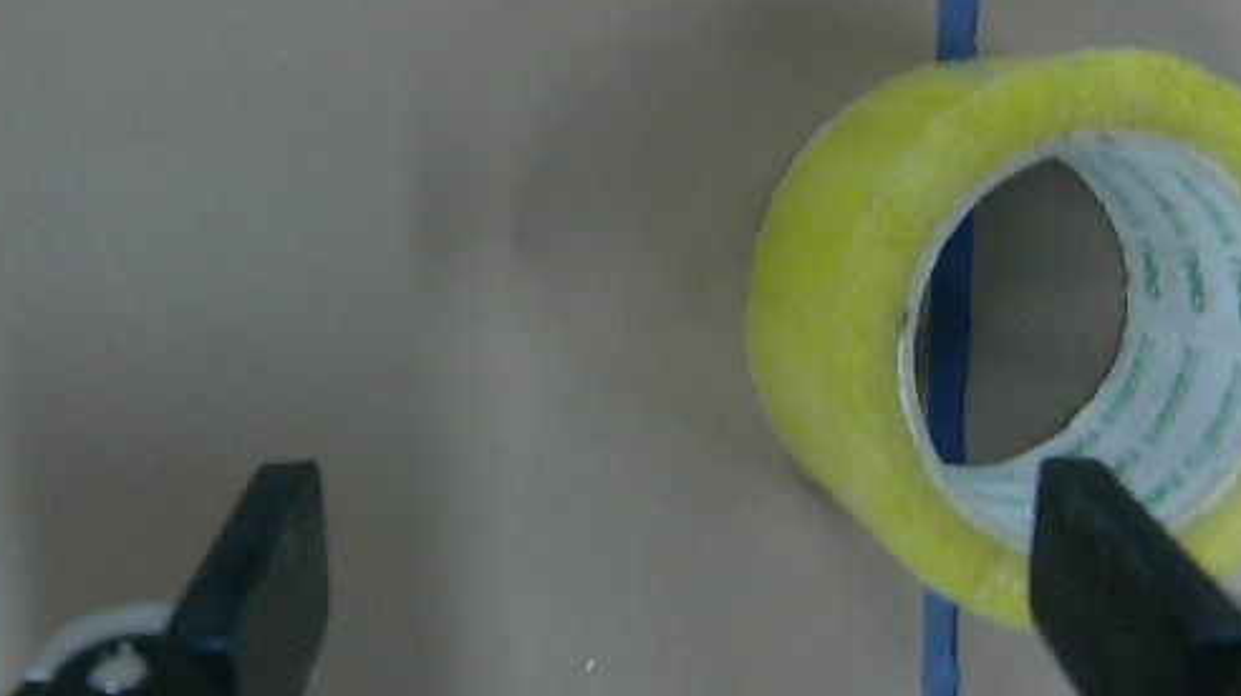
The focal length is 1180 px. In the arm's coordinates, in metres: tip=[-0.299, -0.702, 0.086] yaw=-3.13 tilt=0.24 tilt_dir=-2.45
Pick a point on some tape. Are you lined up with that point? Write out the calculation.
Tape: pixel (1211, 414)
Spot straight below the gripper: (573, 369)
Gap right in the picture ~ 0.124 m
Gap up in the picture ~ -0.007 m
Picture right, in the arm's axes = (cos(yaw), sin(yaw)) = (cos(-3.13), sin(-3.13)) = (-1.000, -0.012)
Picture up, in the arm's axes = (-sin(yaw), cos(yaw)) = (0.012, -1.000)
Move = gap right * picture right + gap up * picture up = 0.124 * (-1.000, -0.012) + (-0.007) * (0.012, -1.000) = (-0.124, 0.006) m
New position = tip + move = (-0.299, -0.702) + (-0.124, 0.006) = (-0.423, -0.696) m
Length of the move = sqrt((-0.124)**2 + 0.006**2) = 0.124 m
Lined up (within 0.02 m)? 0.124 >= 0.02, so no
